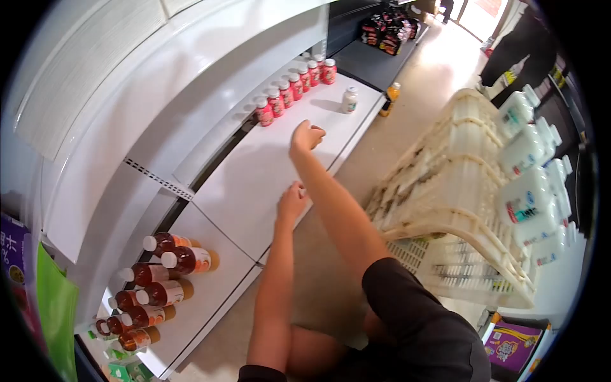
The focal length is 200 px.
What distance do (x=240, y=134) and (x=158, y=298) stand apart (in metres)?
0.748

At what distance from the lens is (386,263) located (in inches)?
9.57

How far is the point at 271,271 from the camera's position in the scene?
0.383m

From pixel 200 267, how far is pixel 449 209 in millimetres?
566

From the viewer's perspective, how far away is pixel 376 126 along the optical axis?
876mm

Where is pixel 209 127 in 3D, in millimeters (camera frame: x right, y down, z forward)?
(-245, -177, 511)

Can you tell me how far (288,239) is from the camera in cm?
46.6

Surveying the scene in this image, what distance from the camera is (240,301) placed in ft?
1.885

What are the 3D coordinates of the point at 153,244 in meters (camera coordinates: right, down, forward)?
(-0.356, 0.140, 0.389)

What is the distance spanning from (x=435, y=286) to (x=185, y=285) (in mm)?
899

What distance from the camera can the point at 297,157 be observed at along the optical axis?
41.9 centimetres

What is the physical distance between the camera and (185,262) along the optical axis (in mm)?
428

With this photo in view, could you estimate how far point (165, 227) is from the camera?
0.631 m

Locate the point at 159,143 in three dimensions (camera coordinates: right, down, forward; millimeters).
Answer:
(-339, -114, 402)

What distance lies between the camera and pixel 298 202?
546 mm

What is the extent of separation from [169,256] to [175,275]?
0.236 m

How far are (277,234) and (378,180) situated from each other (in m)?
0.513

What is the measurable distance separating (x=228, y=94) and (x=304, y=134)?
0.857ft
